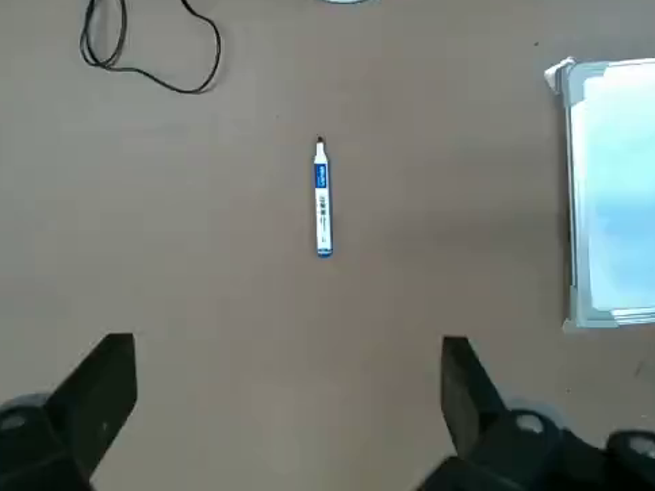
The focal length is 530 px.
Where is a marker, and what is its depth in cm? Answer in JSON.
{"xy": [321, 195], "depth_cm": 60.0}
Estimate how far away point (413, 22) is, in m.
0.58
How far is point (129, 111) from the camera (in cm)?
61.3
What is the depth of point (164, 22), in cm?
60.1
